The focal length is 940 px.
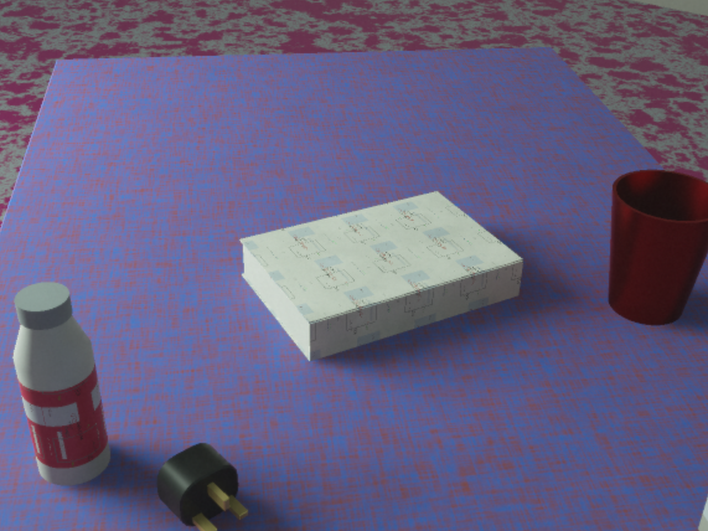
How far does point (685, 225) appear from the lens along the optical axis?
27.03 inches

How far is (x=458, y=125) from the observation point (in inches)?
42.48

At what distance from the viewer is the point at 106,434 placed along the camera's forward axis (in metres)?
0.61

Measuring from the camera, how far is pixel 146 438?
0.64 m

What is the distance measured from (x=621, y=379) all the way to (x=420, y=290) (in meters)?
0.17

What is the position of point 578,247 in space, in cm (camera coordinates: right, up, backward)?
(20.6, 1.7, -85.4)

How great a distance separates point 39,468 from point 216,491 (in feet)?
0.43

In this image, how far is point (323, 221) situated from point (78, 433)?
0.31 m

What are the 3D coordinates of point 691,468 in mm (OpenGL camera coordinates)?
(225, -135, -615)

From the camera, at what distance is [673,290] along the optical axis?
2.392 ft

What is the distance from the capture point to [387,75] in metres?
1.21

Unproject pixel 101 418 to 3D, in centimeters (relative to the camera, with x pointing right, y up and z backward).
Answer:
(-15.8, -9.6, -59.5)

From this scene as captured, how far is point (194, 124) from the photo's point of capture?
1.07 metres

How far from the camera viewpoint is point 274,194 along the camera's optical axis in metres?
0.93

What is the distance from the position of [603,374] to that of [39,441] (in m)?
0.40

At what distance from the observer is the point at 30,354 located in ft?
1.80
